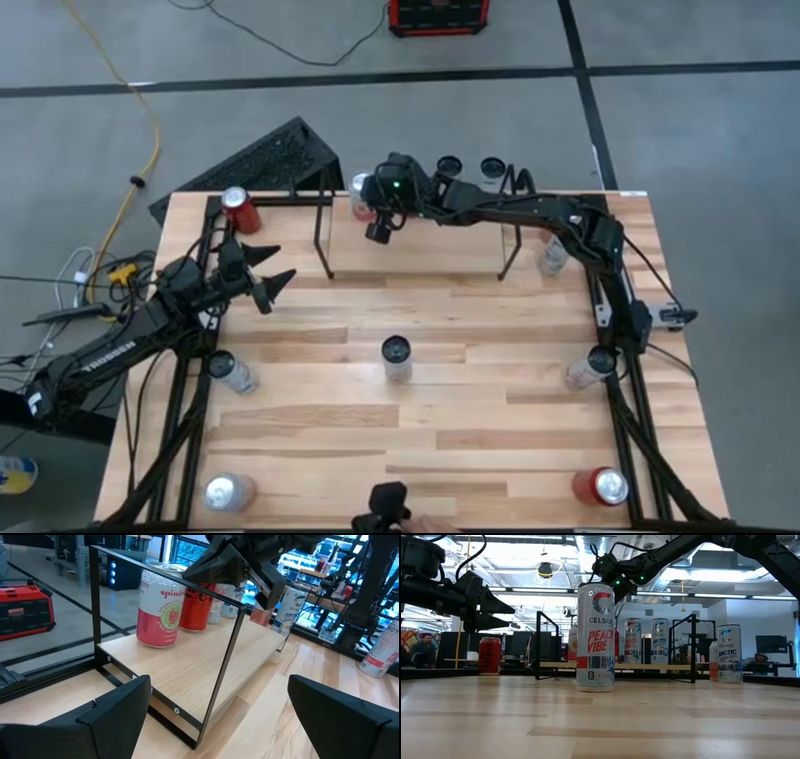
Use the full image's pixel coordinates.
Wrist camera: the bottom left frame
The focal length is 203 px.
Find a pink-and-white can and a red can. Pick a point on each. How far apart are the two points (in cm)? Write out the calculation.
Pink-and-white can: pixel (161, 608), depth ≈ 29.0 cm
Red can: pixel (199, 605), depth ≈ 38.4 cm
Gap across the image ≈ 5.9 cm
Depth gap = 38.4 - 29.0 = 9.4 cm
Distance = sqrt(gap across the image^2 + depth gap^2) = sqrt(5.9^2 + 9.4^2) = 11.1 cm
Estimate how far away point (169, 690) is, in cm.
26.1
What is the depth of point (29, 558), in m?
3.136
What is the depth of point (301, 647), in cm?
64.4
